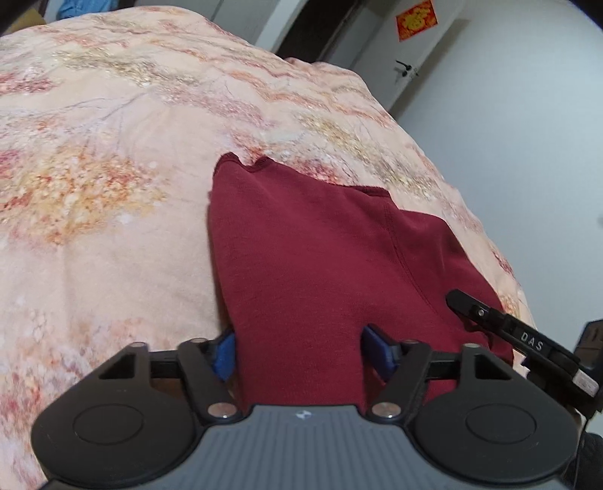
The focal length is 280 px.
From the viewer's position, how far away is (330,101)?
27.01 inches

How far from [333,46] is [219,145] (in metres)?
4.158

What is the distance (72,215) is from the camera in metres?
0.136

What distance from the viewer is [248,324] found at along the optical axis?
124 millimetres

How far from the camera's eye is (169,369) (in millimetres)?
83

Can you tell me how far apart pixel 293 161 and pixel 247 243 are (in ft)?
0.691

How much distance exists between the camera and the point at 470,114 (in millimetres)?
1607

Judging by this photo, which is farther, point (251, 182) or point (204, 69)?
point (204, 69)

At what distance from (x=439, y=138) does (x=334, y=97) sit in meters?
1.495

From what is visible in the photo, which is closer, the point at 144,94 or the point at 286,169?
the point at 286,169

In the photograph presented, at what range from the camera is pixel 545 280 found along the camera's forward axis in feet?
3.624

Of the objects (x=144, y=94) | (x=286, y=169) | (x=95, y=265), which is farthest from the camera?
(x=144, y=94)

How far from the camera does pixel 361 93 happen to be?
94.6cm

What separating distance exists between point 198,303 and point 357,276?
95mm

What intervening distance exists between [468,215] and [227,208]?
58.4cm

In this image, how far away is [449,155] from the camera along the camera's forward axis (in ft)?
5.916

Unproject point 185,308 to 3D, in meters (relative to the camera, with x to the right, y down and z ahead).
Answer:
(-0.066, 0.026, 0.144)

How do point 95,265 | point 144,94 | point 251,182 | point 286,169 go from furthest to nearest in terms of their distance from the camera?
point 144,94 → point 286,169 → point 251,182 → point 95,265

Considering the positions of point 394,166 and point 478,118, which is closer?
point 394,166

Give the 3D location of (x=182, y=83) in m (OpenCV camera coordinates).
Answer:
(-0.199, -0.290, 0.358)

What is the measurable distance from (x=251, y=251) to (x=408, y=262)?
5.15 inches

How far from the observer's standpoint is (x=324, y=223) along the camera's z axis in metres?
0.203

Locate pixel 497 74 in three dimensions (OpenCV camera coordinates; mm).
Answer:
(1425, -1376, 1339)
